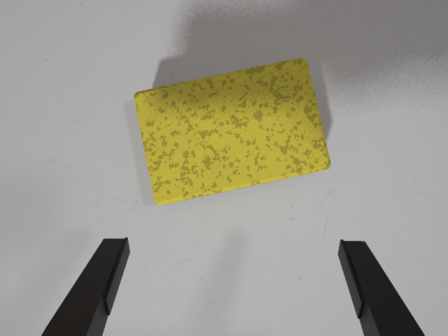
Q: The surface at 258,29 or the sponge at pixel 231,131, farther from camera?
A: the surface at 258,29
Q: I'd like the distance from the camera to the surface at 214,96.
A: 0.223 meters
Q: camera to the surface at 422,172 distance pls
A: 0.255 meters
